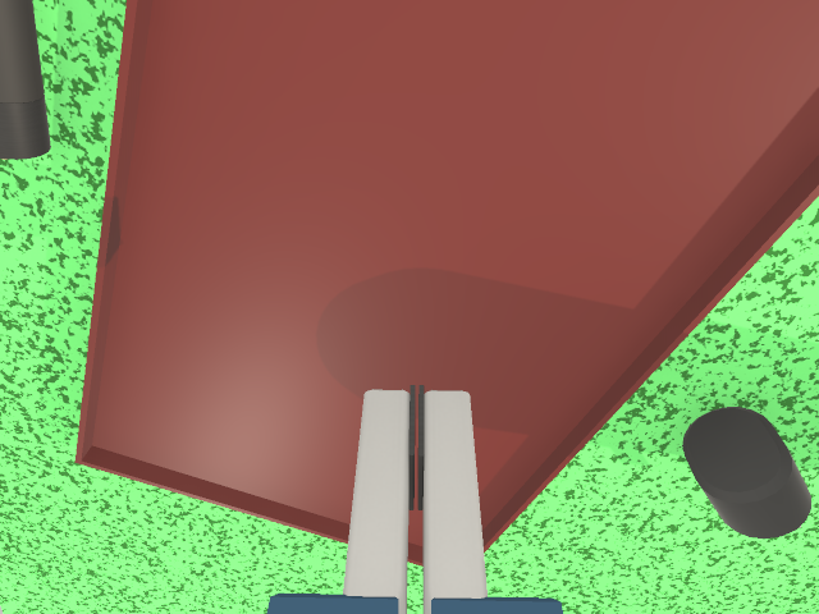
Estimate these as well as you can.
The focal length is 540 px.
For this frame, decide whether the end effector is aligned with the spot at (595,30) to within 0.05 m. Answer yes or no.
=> no
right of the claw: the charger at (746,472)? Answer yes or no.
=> yes
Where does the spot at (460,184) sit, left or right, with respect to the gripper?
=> It's right for the spot at (460,184).
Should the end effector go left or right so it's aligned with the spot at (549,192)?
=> The answer is right.
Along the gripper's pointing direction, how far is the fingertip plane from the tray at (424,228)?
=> Roughly 0.059 m ahead of the tips.
